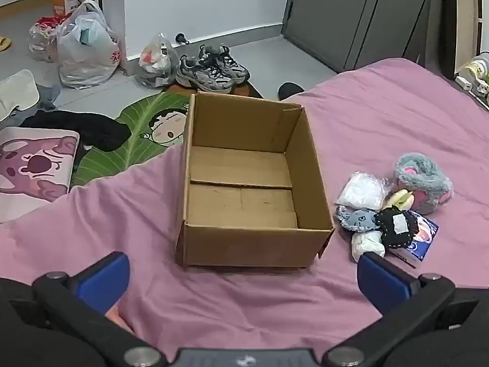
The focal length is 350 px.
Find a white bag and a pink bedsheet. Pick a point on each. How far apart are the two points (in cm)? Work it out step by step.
White bag: at (361, 189), depth: about 46.7 cm
Pink bedsheet: at (436, 121), depth: about 63.2 cm
Offset in the image plane: about 26.3 cm
Depth offset = 63.2 - 46.7 = 16.5 cm
Total distance = sqrt(offset in the image plane^2 + depth offset^2) = sqrt(26.3^2 + 16.5^2) = 31.0 cm
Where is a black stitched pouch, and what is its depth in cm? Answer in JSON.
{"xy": [394, 227], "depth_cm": 40.5}
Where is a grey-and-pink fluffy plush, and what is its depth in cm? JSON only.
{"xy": [422, 182], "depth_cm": 43.8}
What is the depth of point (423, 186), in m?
0.437
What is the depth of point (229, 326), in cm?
34.5
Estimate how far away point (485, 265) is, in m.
0.405
